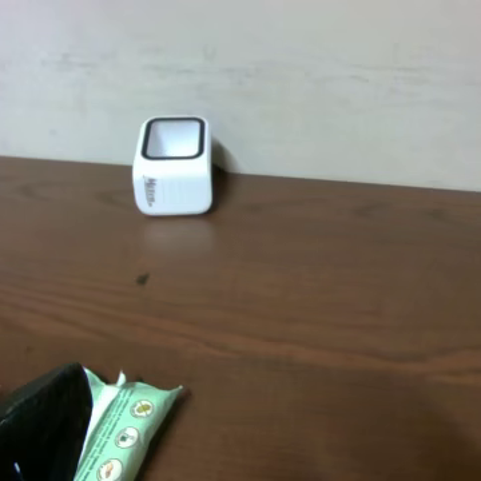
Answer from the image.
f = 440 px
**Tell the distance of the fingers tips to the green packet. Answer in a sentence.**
The green packet sits 19.9cm from the gripper's fingertips.

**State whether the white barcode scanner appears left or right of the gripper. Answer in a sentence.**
Compared with the jaws, the white barcode scanner is off to the left.

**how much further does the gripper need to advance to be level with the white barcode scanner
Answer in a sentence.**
The approach depth from the fingertips to the white barcode scanner is about 40.5cm.

